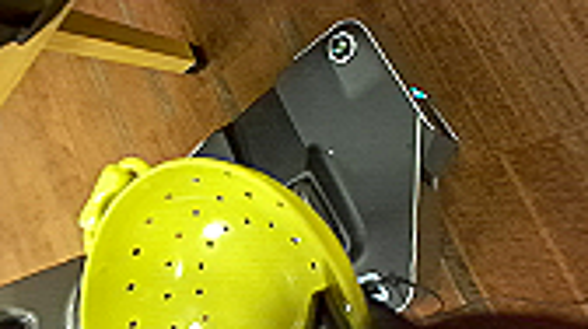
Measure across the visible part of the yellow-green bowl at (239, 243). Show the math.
True size ≈ 11.7 cm
Endpoints: (85, 243), (337, 243)
Size in pixels = 337 − 85 = 252 px
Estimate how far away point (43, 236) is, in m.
1.98
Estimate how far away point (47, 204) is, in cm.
189.7
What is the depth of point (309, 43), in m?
0.94
